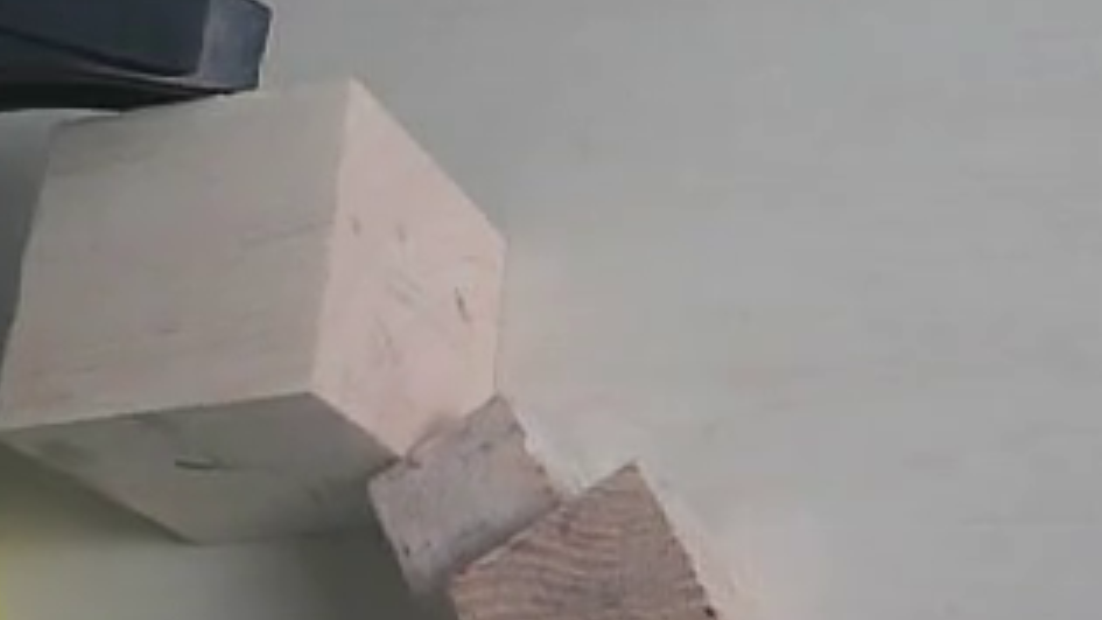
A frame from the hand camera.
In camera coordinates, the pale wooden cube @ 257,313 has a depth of 368 mm.
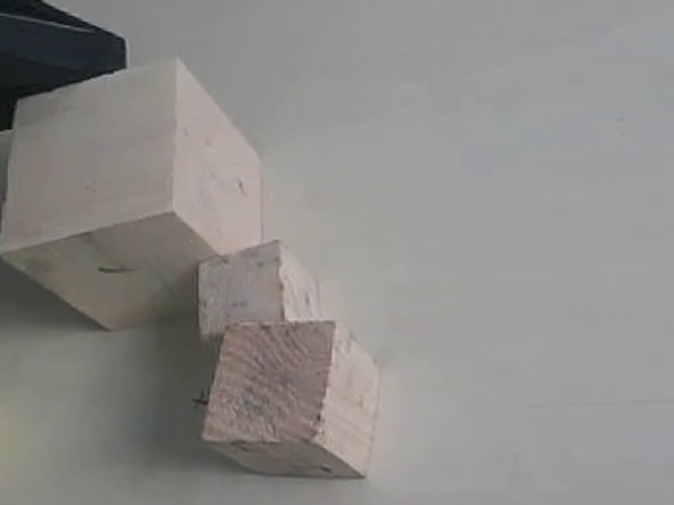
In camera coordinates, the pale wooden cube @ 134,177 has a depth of 387 mm.
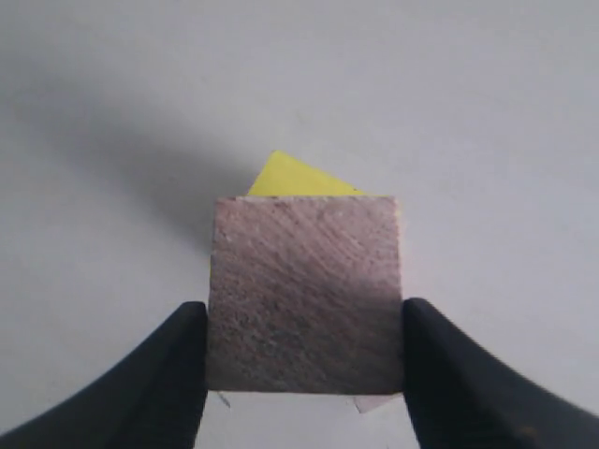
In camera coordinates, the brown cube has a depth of 111 mm.
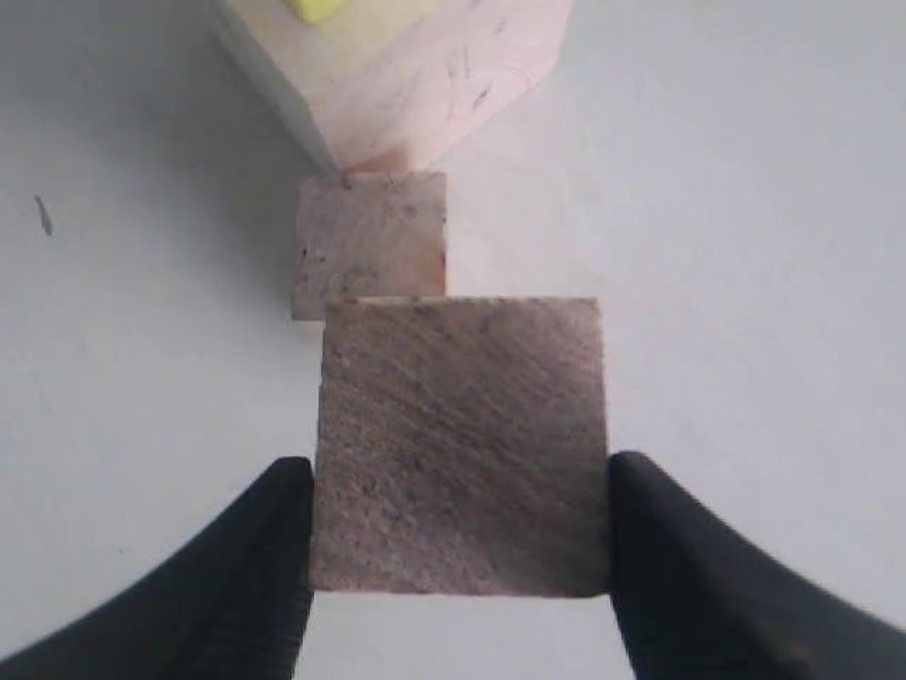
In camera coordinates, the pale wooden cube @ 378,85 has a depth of 153 mm.
